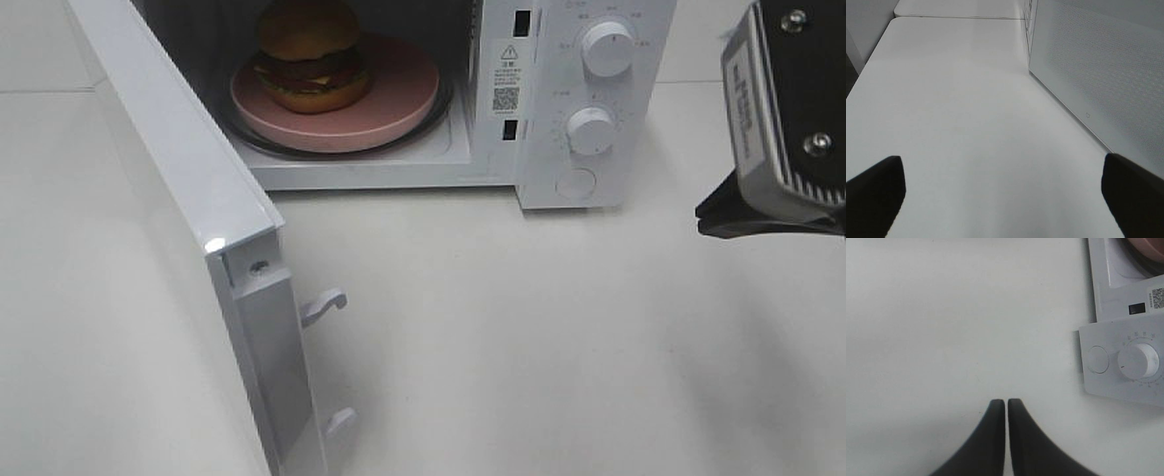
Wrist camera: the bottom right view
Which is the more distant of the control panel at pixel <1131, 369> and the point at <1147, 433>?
I'd go with the point at <1147, 433>.
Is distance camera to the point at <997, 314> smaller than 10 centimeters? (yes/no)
No
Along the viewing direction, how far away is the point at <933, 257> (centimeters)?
About 29.0 centimeters from the camera.
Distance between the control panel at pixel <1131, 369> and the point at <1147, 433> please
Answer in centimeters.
I get 23.5 centimeters.
